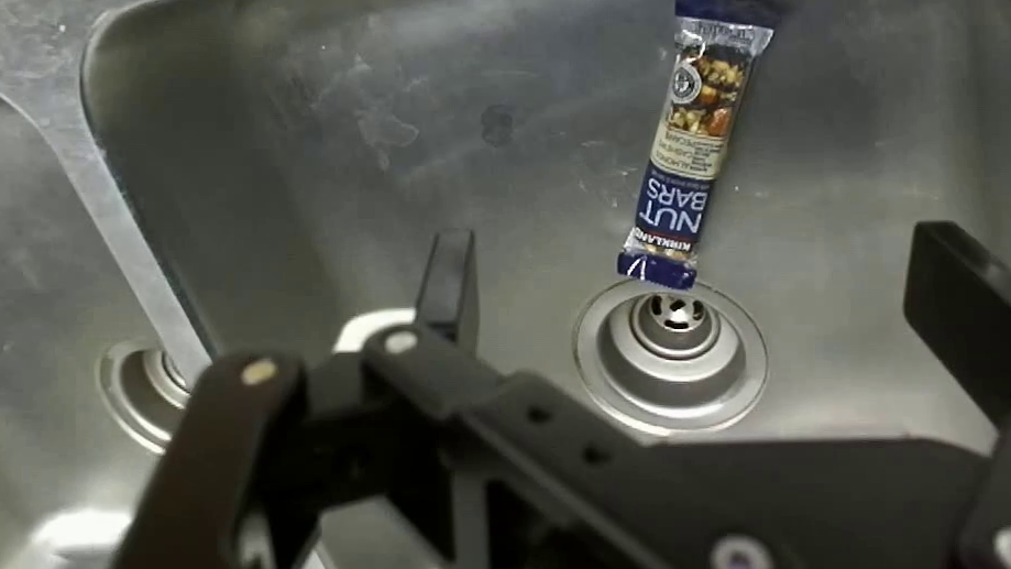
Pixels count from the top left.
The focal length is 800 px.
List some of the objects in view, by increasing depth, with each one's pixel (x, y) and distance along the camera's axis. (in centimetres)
1. metal sink drain: [658, 361], 49.3 cm
2. metal sink drain: [142, 389], 62.3 cm

